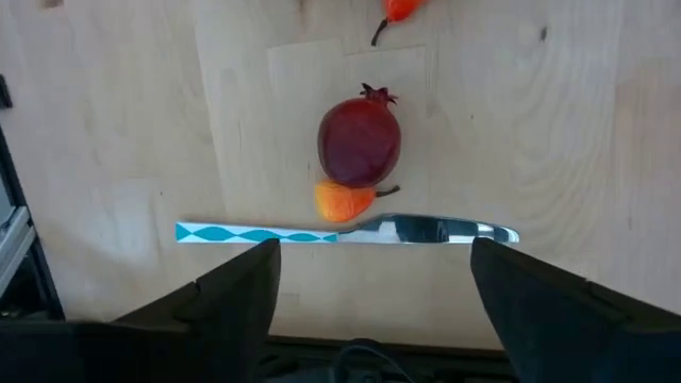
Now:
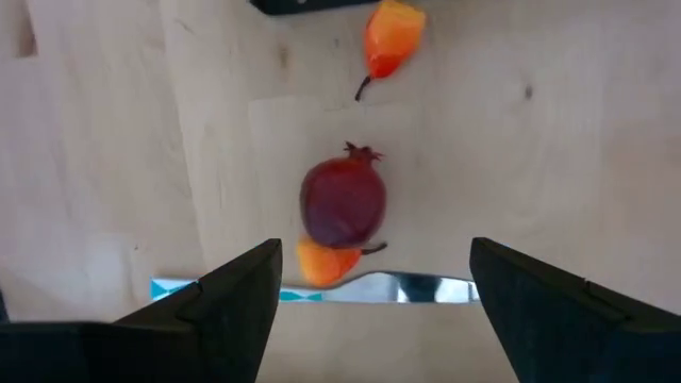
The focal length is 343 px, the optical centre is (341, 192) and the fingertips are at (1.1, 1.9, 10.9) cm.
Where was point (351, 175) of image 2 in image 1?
[368, 115]
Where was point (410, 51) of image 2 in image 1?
out of view
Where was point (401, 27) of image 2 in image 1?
out of view
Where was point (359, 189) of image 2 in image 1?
[375, 130]
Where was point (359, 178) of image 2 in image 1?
[375, 119]
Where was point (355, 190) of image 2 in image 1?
[372, 130]
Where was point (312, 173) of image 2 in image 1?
[329, 115]
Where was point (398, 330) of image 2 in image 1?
[410, 272]
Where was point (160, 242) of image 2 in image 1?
[183, 188]
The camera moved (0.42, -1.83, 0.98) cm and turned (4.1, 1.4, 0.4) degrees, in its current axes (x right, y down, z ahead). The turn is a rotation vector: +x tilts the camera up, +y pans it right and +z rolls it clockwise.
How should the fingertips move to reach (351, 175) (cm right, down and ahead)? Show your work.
Match in image 1: (368, 115)
Lens distortion: small
Corrected for the turn = (368, 115) rotated by (-4.1, -1.4, -0.4) degrees = (359, 140)
Disparity in y = 140 - 175 = -35 px
Pixels from centre = 140 - 192 = -52 px
Depth = (focal length * move down - pixels from centre * move ahead) / disparity = (343 * (-1.83) - (-52) * 0.98) / (-35) = (-627.69 - (-50.96)) / (-35) = -576.73 / (-35) = 16.5 cm
Right of the camera = (x - centre x) * depth / focal length = (351 - 341) * 16.5 / 343 = 0.5 cm
Down from the camera = (y - centre y) * depth / focal length = (175 - 192) * 16.5 / 343 = -0.8 cm
Offset = (right, down, depth) - fingertips = (0.5, -0.8, 16.5) - (1.1, 1.9, 10.9) = (-0.6, -2.7, 5.6) cm
If I closed now, would that point be between the fingertips? no
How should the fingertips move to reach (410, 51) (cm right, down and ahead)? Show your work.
Match in image 1: out of view, so can't triangulate
Depth by eye: about 16.2 cm
Right of the camera = (x - centre x) * depth / focal length = (410 - 341) * 16.2 / 343 = 3.3 cm
Down from the camera = (y - centre y) * depth / focal length = (51 - 192) * 16.2 / 343 = -6.7 cm
Offset = (right, down, depth) - fingertips = (3.3, -6.7, 16.2) - (1.1, 1.9, 10.9) = (2.2, -8.6, 5.3) cm
If I closed now, would that point be between the fingertips? no
